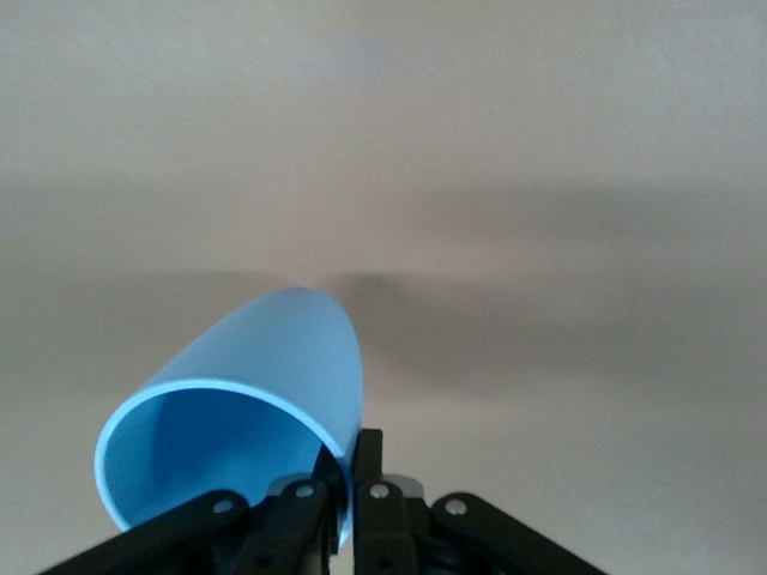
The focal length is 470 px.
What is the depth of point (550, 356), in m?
0.309
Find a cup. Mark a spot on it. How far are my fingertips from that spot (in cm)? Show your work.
Where the fingertips would meet: at (356, 458), depth ~ 16.4 cm
Cup: at (237, 416), depth ~ 20.4 cm
Forward = object depth - fingertip depth = 20.4 - 16.4 = 4.0 cm
Right of the fingertips ~ -5.5 cm
Down from the fingertips ~ -0.4 cm
Distance = sqrt(forward**2 + right**2 + down**2) = sqrt(4.0**2 + (-5.5)**2 + (-0.4)**2) = 6.8 cm
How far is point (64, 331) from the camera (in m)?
0.308
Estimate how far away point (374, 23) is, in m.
0.241
